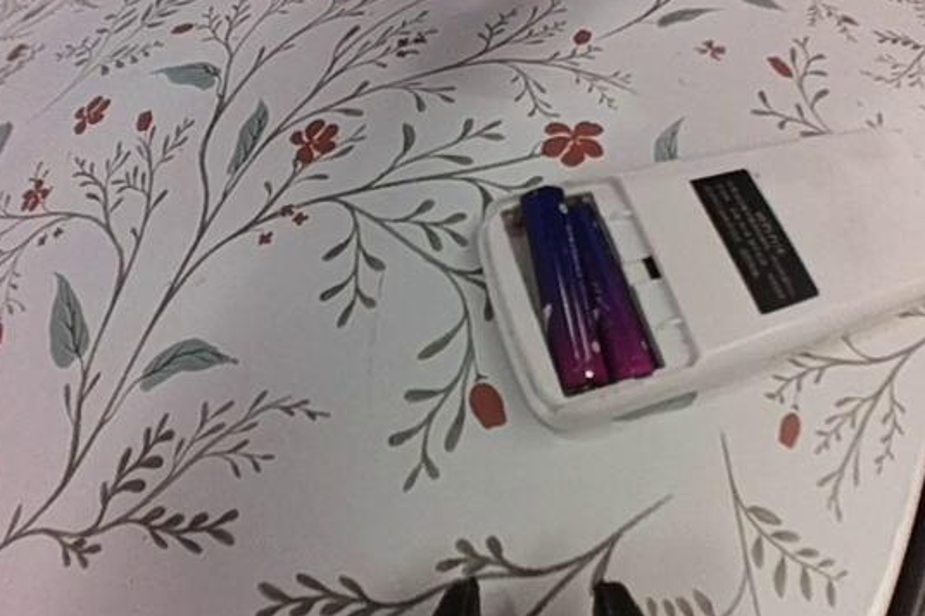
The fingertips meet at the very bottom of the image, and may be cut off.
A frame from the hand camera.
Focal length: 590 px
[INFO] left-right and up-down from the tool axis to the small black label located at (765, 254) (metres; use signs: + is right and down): 0.053, -0.042
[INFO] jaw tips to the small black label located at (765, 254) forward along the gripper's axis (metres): 0.060
